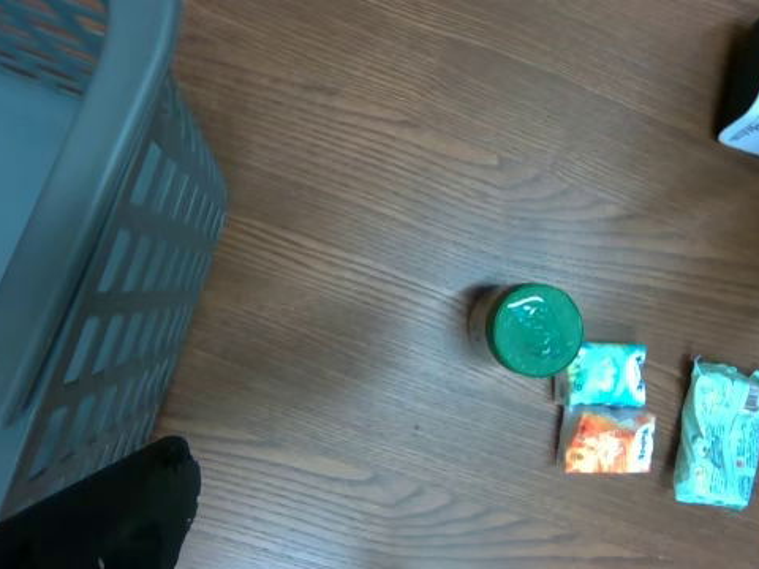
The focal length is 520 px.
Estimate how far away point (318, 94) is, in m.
0.42
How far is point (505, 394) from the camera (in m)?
0.44
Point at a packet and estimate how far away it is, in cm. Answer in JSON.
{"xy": [728, 394], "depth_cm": 44.5}
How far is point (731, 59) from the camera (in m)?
0.48
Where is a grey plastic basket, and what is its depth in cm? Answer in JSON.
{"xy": [86, 196], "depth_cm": 13.4}
